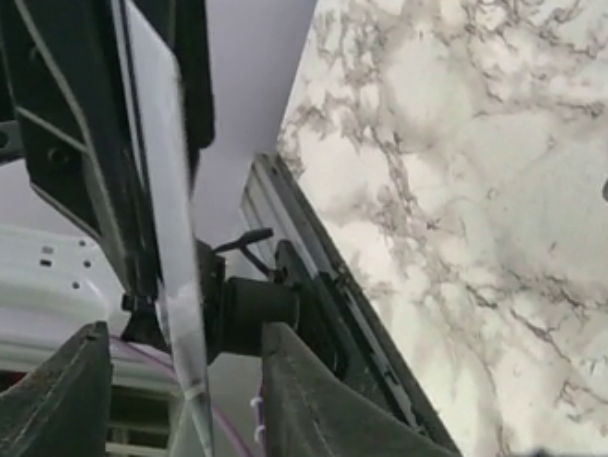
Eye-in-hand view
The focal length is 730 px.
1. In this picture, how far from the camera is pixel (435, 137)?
Approximately 44.8cm.
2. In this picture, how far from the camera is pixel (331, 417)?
Approximately 9.3cm.
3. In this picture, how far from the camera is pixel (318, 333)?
Approximately 55.3cm.
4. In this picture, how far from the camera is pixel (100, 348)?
Approximately 13.0cm.
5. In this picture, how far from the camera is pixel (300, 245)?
Approximately 64.3cm.
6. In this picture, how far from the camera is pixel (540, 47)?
Approximately 36.5cm.
